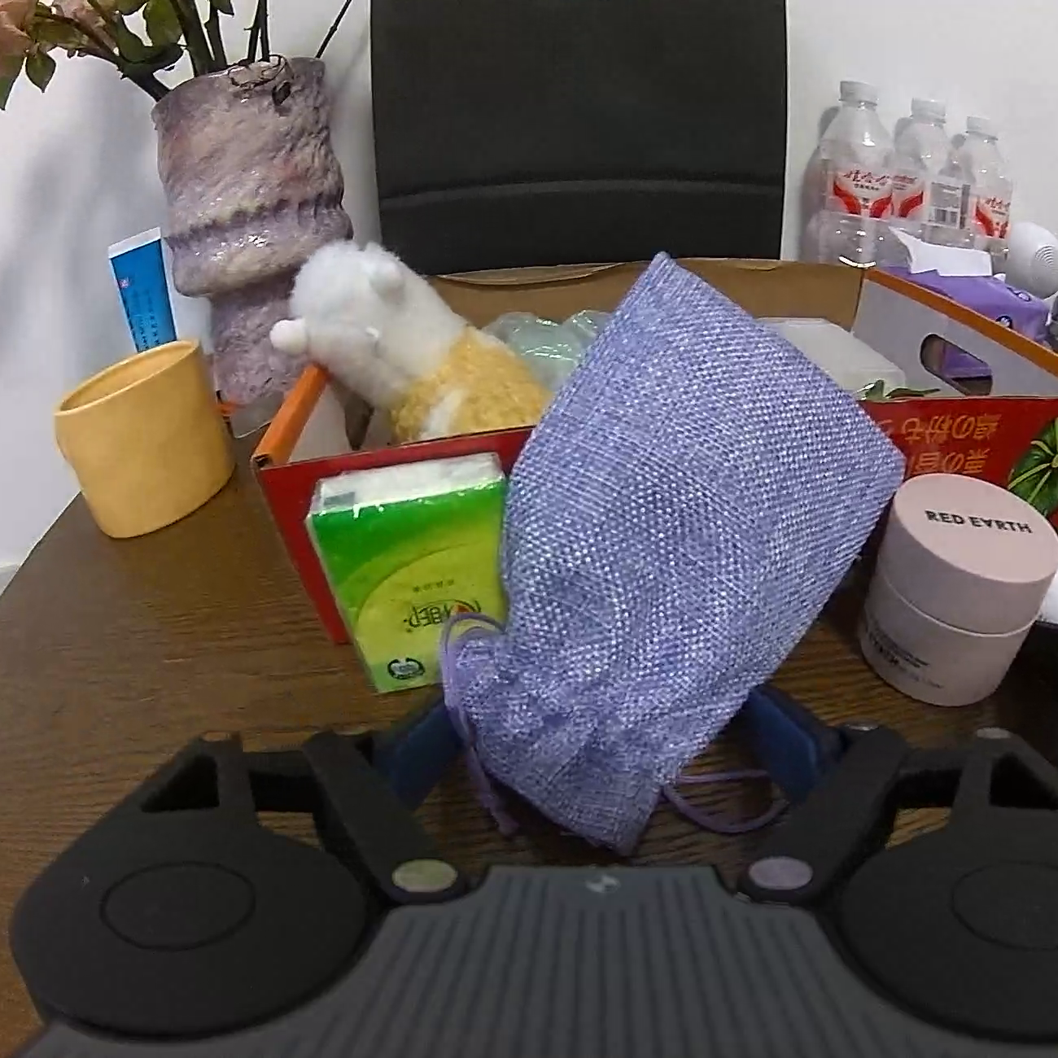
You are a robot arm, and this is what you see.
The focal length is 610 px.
- Trimming one side off the image so that the yellow mug stays in, which side goes, the left or right?
= right
- In a nearest-first ordering of the yellow mug and the green tissue pack by distance from the camera, would placing the green tissue pack first be correct or wrong?
= correct
- If a line-scan sensor read this frame column by column starting from the right edge, which would it capture first, the yellow mug or the green tissue pack?
= the green tissue pack
